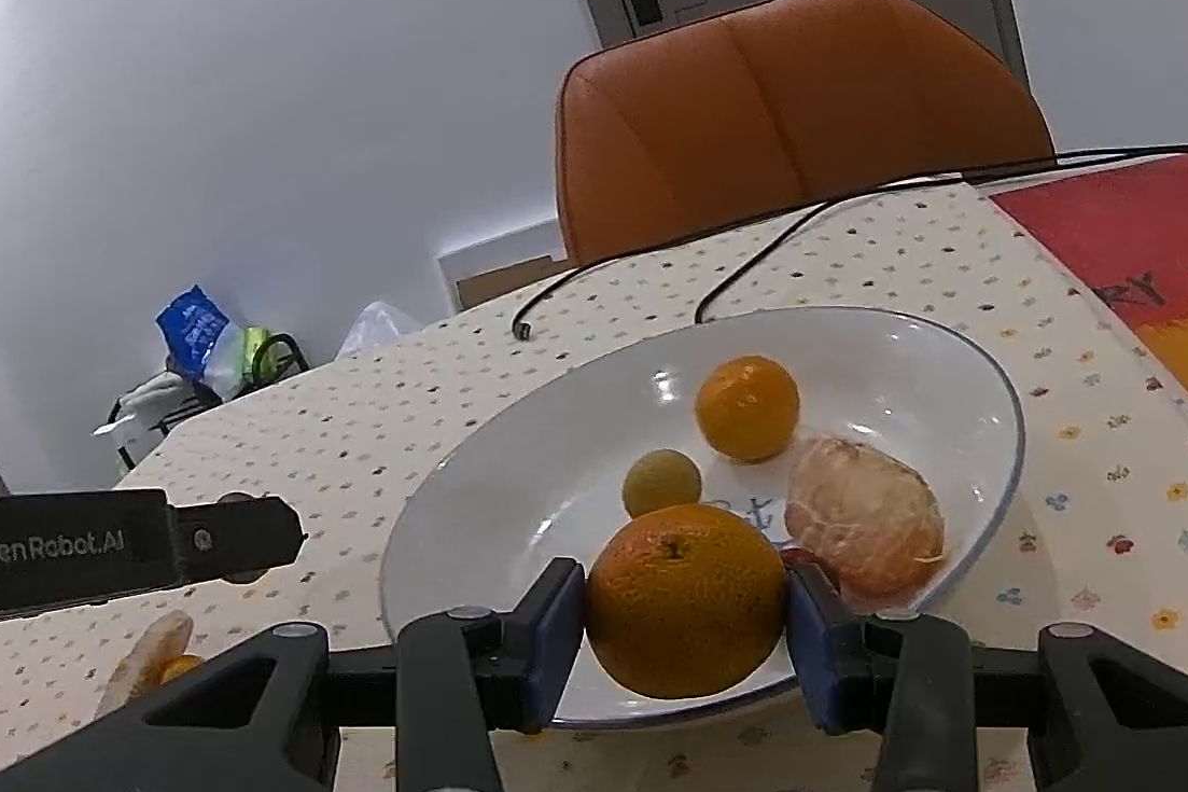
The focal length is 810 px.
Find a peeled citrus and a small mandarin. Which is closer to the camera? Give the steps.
Peeled citrus: at (864, 520), depth: about 20.8 cm
Small mandarin: at (745, 410), depth: about 28.0 cm
Depths: 20.8 < 28.0
Answer: peeled citrus
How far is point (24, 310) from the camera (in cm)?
184.8
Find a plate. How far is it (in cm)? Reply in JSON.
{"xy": [474, 526], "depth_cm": 27.6}
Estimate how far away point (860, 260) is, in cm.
45.2
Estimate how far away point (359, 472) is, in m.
0.407
